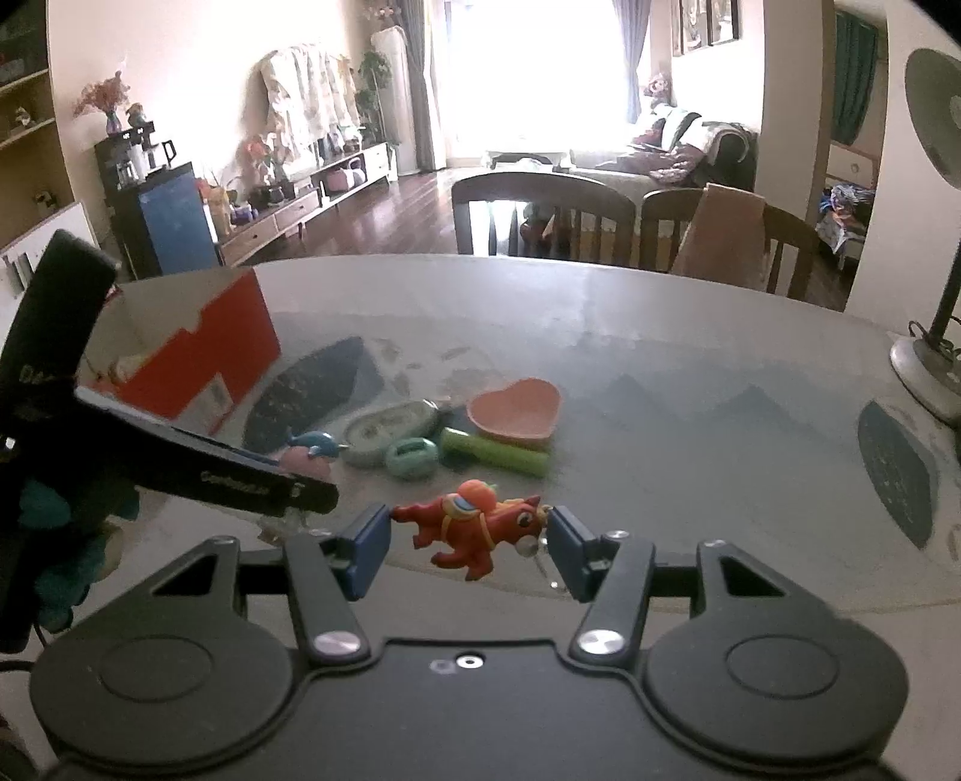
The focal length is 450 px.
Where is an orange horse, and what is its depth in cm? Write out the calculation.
Pixel: (474, 526)
Opposite edges: (461, 484), (492, 569)
Span in the image = sqrt((492 - 461)^2 + (569 - 484)^2) = 90 px
Actual span ≈ 3.0 cm
Depth = focal length * actual span / span in the image = 450 * 3.0 / 90 = 15.0 cm
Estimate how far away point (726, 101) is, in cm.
173.2
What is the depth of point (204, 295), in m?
0.447
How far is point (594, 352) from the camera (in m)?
0.432
